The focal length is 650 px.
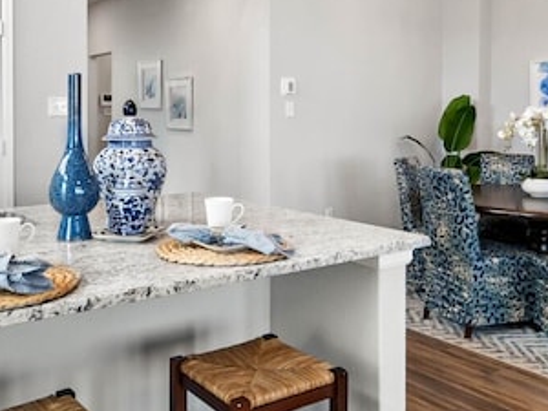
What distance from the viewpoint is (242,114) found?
5105mm

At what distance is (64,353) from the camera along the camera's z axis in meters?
1.88

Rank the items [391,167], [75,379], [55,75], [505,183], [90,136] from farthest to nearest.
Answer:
[90,136] → [391,167] → [505,183] → [55,75] → [75,379]

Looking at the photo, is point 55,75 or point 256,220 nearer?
point 256,220

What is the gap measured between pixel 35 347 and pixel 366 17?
4189 mm

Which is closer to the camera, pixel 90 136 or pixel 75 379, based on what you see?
pixel 75 379

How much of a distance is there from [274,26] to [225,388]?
11.6 feet

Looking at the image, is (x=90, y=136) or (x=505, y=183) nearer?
(x=505, y=183)

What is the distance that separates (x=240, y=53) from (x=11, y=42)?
196cm

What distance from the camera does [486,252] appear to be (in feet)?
12.3

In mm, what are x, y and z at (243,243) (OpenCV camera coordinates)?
(-75, 89, 1618)

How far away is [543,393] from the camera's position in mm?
3041

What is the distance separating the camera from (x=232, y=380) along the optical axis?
1.67m

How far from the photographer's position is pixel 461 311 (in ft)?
12.3

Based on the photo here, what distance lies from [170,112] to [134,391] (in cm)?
444

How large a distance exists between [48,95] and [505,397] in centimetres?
286

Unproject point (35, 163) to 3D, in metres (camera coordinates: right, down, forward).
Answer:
(-1.38, -0.25, 3.73)

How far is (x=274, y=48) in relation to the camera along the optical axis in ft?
15.5

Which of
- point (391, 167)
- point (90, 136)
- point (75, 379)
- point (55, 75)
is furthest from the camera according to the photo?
point (90, 136)

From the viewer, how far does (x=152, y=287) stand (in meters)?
1.38

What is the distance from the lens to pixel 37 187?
149 inches

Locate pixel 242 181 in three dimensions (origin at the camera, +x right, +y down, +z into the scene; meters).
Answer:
(-0.26, -0.20, 5.19)

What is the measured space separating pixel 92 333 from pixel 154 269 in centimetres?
54
